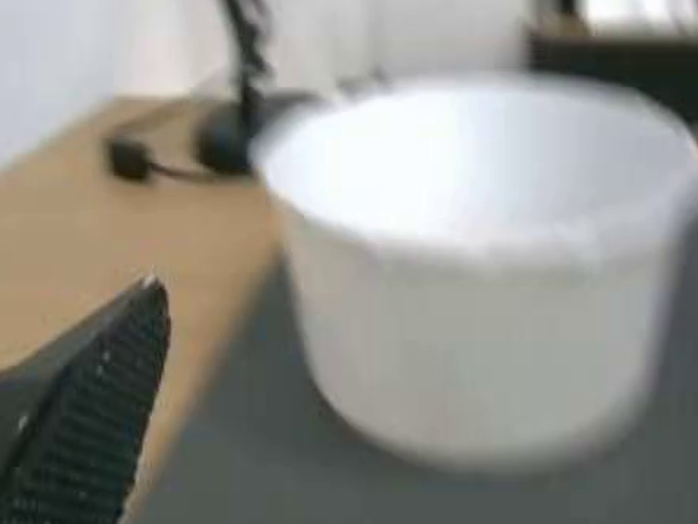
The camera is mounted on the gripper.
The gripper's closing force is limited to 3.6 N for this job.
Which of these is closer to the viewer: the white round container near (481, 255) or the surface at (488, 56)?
The white round container near (481, 255)
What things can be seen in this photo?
There is a white round container, a dark grey mat, a black ridged gripper finger, and some blurry black equipment with a cable.
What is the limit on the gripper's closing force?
The closing force is limited to 3.6 N.
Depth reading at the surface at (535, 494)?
0.338 m
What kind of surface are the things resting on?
They are on a light wooden table that is partly covered by a dark grey mat.
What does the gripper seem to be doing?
It seems to be working near the white container, perhaps to pick it up or to put something in it, but the photo doesn't show which.
